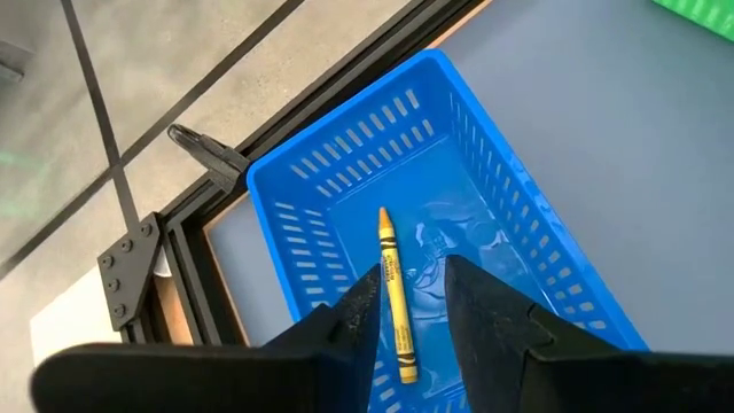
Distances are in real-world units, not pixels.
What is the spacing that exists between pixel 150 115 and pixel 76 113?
58.3 centimetres

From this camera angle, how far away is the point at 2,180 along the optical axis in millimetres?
1986

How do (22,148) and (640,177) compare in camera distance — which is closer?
(640,177)

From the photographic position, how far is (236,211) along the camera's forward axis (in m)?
0.27

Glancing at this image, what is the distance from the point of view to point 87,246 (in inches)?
62.21

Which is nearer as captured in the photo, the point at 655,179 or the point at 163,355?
the point at 163,355

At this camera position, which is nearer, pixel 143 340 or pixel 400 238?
pixel 400 238

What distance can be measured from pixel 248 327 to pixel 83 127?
210.7 centimetres

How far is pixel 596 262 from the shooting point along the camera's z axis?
176mm

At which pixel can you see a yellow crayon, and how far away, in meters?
(393, 286), 0.196 meters

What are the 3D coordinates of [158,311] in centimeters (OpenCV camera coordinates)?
(-14.8, 7.1, 25.7)

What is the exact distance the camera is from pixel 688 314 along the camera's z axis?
0.16m

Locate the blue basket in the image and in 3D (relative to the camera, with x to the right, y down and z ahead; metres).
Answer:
[539, 258], at (0.072, 0.021, 0.157)

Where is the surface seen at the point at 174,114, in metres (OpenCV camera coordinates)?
(-0.824, -0.406, 1.556)

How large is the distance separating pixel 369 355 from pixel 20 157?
8.811ft

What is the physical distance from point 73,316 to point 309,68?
120.6cm

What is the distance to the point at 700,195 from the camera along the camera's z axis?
16.7 centimetres

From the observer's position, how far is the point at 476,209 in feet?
0.65

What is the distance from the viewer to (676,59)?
184 millimetres
